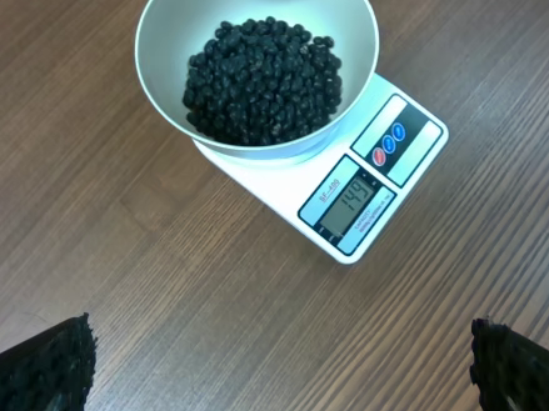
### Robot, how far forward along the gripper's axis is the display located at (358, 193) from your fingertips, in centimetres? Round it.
The display located at (358, 193) is 23 centimetres ahead.

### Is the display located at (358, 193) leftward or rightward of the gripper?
Right, as far as I can tell.

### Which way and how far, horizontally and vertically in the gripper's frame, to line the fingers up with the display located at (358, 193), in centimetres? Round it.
Go 5 centimetres to the right and 7 centimetres down.

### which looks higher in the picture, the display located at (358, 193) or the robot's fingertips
In the picture, the display located at (358, 193) appears higher than the robot's fingertips.

